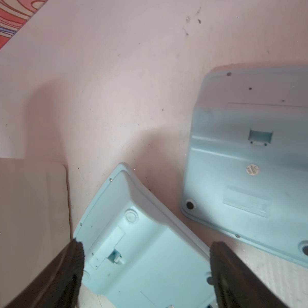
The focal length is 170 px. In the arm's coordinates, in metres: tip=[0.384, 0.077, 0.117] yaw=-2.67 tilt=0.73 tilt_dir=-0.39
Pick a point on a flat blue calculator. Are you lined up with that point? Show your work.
Flat blue calculator: pixel (272, 165)
Going straight down, the gripper lands at: (197, 213)
Offset right in the image ~ 0.063 m
Offset up in the image ~ 0.045 m
Image right, in the arm's axes = (cos(yaw), sin(yaw)) = (cos(-2.67), sin(-2.67)) = (-0.891, -0.454)
Image up, in the arm's axes = (-sin(yaw), cos(yaw)) = (0.454, -0.891)
Move = offset right * image right + offset up * image up = 0.063 * (-0.891, -0.454) + 0.045 * (0.454, -0.891) = (-0.036, -0.069) m
Target = tip + move = (0.384, 0.077) + (-0.036, -0.069) = (0.348, 0.008) m
Length of the move = sqrt((-0.036)**2 + (-0.069)**2) = 0.078 m
Lined up (within 0.02 m)? 0.078 >= 0.02, so no
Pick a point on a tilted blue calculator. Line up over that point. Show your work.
Tilted blue calculator: pixel (146, 266)
Going straight down, the gripper lands at: (197, 213)
Offset right in the image ~ -0.040 m
Offset up in the image ~ -0.045 m
Image right, in the arm's axes = (cos(yaw), sin(yaw)) = (cos(-2.67), sin(-2.67)) = (-0.891, -0.454)
Image up, in the arm's axes = (-sin(yaw), cos(yaw)) = (0.454, -0.891)
Move = offset right * image right + offset up * image up = -0.040 * (-0.891, -0.454) + (-0.045) * (0.454, -0.891) = (0.015, 0.058) m
Target = tip + move = (0.384, 0.077) + (0.015, 0.058) = (0.399, 0.135) m
Length of the move = sqrt(0.015**2 + 0.058**2) = 0.060 m
Lined up before moving (within 0.02 m)? 0.060 >= 0.02, so no
